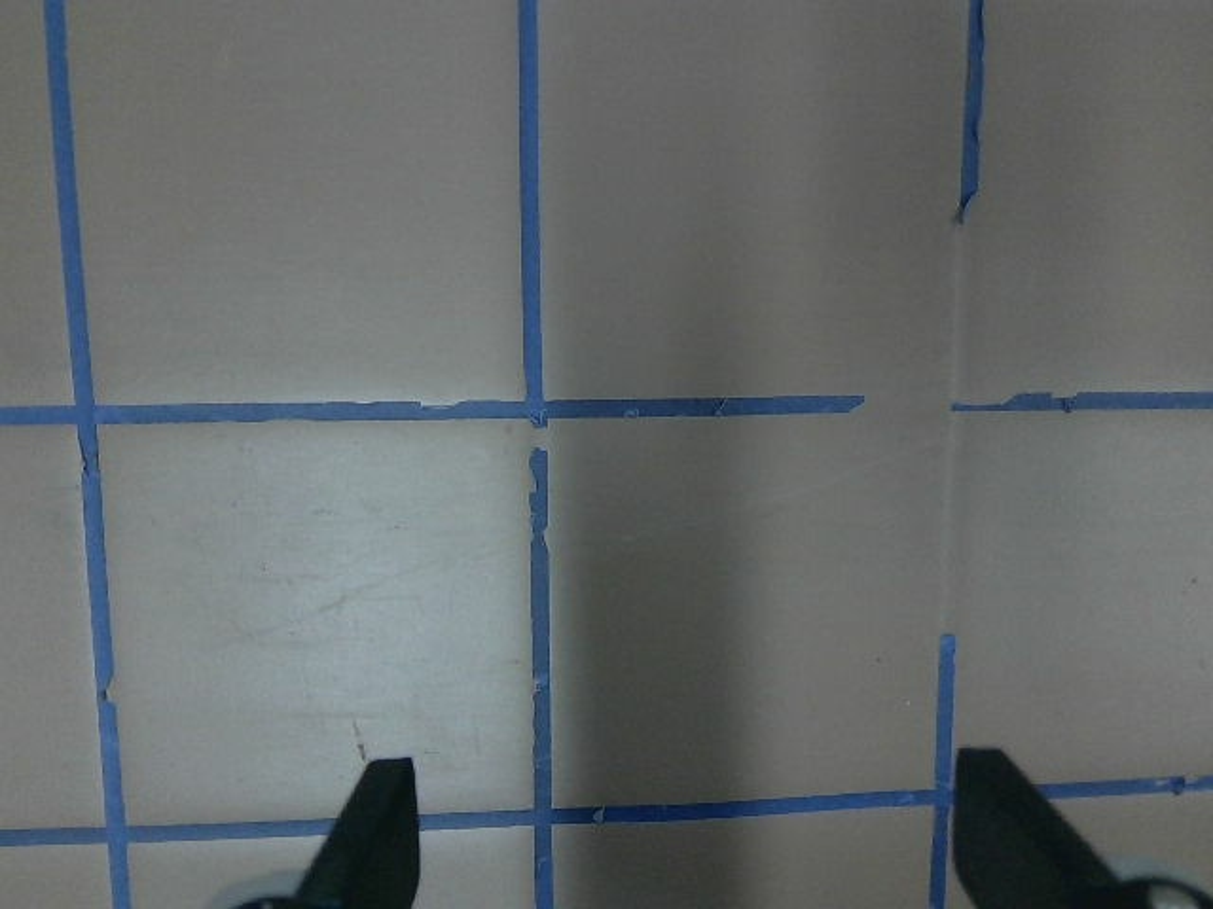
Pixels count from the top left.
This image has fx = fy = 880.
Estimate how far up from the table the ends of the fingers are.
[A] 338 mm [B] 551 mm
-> [A] 338 mm
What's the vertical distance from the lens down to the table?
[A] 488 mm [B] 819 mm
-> [A] 488 mm
